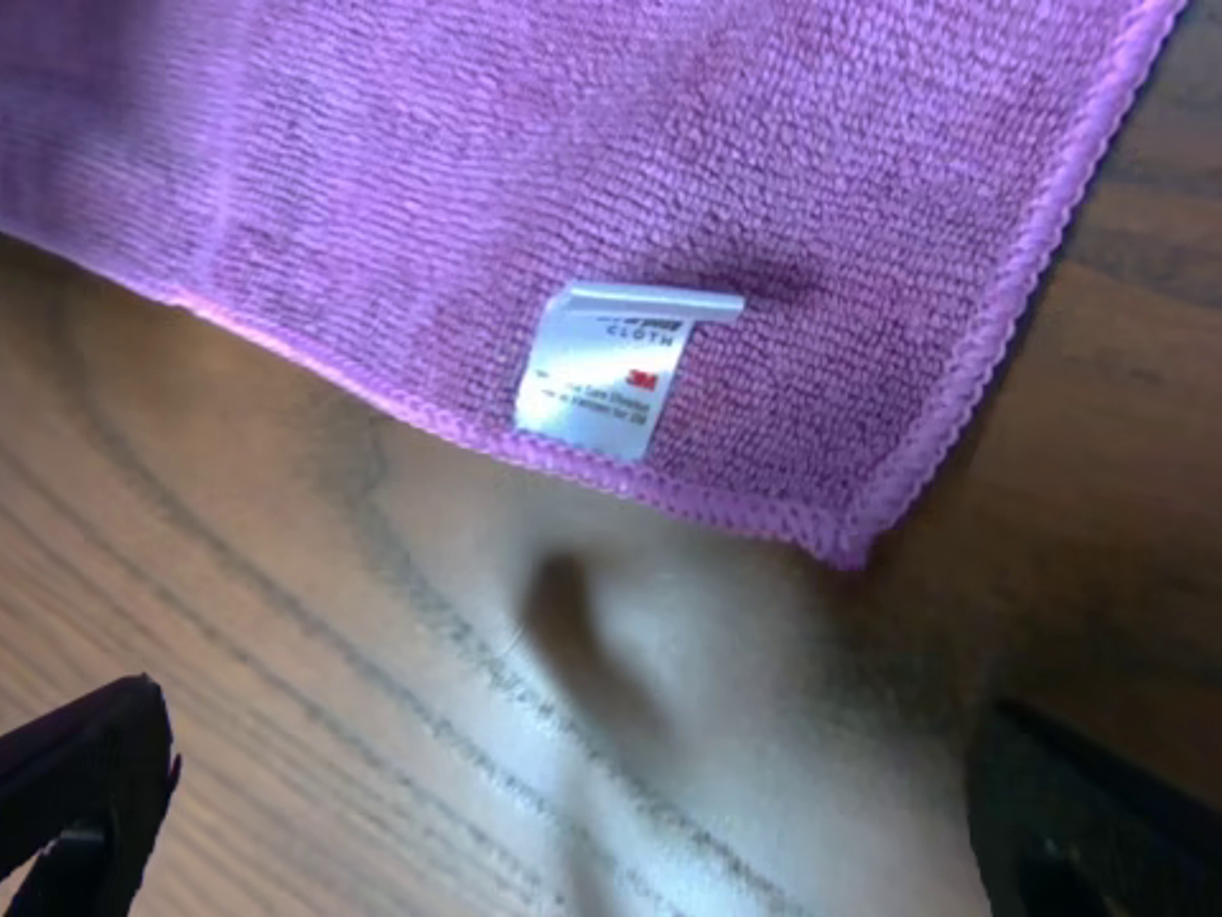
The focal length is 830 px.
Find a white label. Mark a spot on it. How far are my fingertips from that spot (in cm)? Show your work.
Where the fingertips would meet: pixel (563, 758), depth ~ 9.5 cm
White label: pixel (612, 370), depth ~ 11.0 cm
Forward = object depth - fingertip depth = 11.0 - 9.5 = 1.5 cm
Right of the fingertips ~ 0.6 cm
Down from the fingertips ~ -4.6 cm
Total distance = sqrt(forward**2 + right**2 + down**2) = sqrt(1.5**2 + 0.6**2 + (-4.6)**2) = 4.9 cm
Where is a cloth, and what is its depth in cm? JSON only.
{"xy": [472, 177], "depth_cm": 12.4}
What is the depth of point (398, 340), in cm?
12.6
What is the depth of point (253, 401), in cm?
15.6
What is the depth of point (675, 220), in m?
0.11
